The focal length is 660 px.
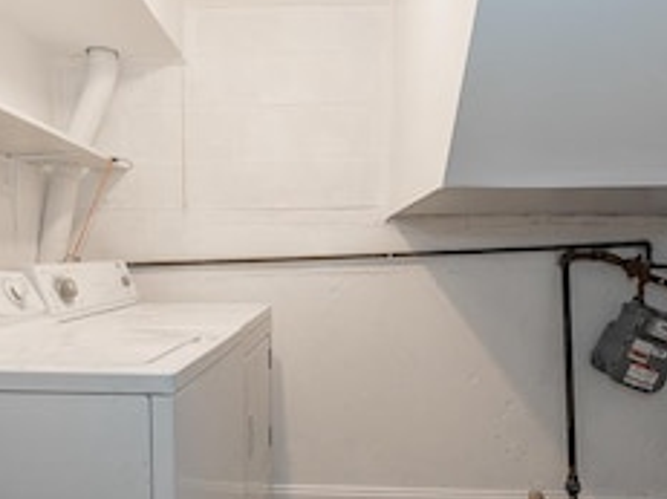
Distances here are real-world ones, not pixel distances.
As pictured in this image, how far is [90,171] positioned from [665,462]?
2.54 meters

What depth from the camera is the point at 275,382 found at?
2602 mm

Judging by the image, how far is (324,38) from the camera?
268cm

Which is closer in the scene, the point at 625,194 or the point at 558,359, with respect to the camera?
the point at 625,194

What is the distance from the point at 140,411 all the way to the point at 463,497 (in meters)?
1.90

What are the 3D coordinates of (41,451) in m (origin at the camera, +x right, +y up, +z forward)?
(-0.48, -0.34, 1.02)

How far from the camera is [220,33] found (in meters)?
2.67

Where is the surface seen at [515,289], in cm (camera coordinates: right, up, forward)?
(70, -18, 263)

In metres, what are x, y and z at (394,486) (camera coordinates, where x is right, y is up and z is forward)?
(0.23, -0.97, 2.58)

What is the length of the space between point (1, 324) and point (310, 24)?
1.71m

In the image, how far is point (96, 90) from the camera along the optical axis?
2479mm

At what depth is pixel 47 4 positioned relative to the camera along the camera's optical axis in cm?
212

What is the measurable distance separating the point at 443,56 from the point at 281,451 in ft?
5.45

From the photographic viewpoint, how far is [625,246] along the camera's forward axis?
2.60 metres

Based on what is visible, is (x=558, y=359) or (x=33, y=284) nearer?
(x=33, y=284)

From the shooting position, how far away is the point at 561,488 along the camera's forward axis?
258cm

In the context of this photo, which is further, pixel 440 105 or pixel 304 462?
pixel 304 462

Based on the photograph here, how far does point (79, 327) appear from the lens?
1.62 metres

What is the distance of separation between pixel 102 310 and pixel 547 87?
1427 millimetres

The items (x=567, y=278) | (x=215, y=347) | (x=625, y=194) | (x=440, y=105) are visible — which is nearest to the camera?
(x=215, y=347)

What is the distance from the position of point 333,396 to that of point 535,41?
164 cm

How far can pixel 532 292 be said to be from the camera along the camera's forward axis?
2.62m

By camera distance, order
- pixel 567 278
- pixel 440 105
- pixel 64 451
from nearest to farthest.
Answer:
pixel 64 451 < pixel 440 105 < pixel 567 278
